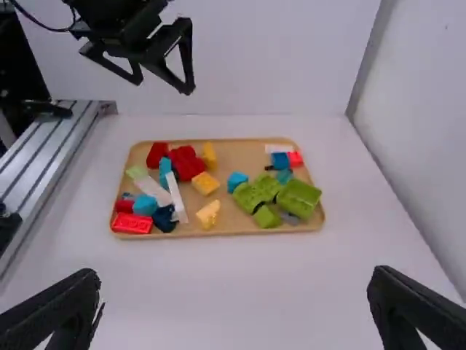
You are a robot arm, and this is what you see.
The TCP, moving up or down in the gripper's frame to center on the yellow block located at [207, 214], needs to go 19.1 centimetres down.
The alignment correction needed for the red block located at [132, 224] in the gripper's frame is 17.5 centimetres left and 20.8 centimetres down.
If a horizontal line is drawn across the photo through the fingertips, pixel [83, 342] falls below it.
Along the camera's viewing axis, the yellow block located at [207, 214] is 47.8 centimetres out.
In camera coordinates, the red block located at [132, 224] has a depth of 48.3 centimetres.
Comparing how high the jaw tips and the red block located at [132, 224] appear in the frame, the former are lower.
